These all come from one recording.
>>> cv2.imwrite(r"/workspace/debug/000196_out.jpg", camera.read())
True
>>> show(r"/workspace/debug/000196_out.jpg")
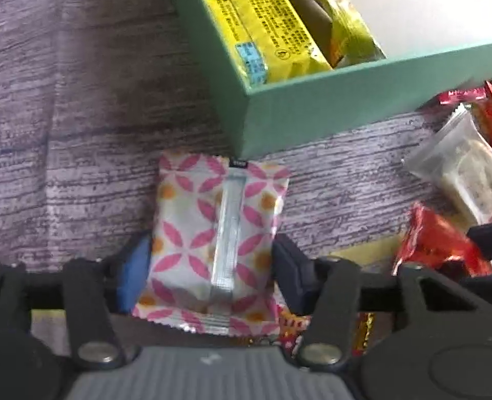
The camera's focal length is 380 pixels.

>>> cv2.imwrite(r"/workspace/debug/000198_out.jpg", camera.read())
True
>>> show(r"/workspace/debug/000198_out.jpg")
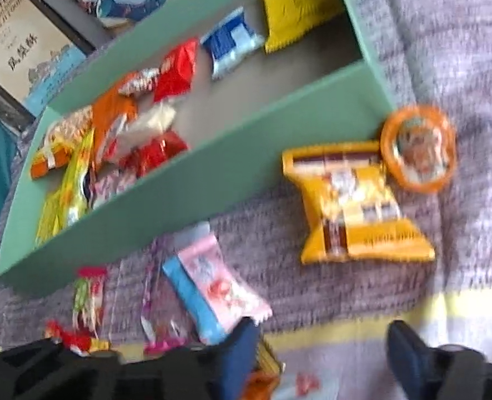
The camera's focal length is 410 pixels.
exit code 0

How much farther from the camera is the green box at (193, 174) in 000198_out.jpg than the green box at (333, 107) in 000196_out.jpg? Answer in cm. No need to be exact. 8 cm
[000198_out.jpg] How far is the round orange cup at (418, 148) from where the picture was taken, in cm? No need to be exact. 19 cm
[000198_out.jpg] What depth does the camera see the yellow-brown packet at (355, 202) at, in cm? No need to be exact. 19 cm
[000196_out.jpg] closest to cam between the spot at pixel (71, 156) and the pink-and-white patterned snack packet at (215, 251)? the pink-and-white patterned snack packet at (215, 251)
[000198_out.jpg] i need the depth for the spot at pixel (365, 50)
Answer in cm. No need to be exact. 19 cm
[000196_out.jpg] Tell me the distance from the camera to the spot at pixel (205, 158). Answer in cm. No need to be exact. 16 cm
